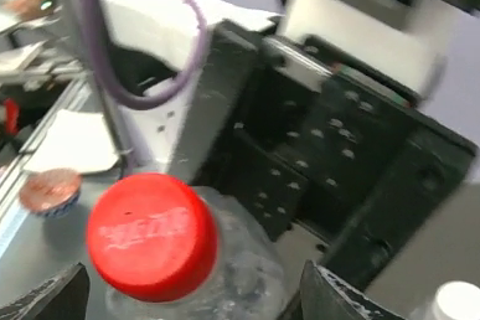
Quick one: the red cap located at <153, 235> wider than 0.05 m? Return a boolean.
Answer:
false
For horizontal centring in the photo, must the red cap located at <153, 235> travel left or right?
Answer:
right
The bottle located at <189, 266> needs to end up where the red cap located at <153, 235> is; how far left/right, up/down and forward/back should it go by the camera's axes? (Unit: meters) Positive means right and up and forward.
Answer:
(-0.008, 0.007, 0.003)
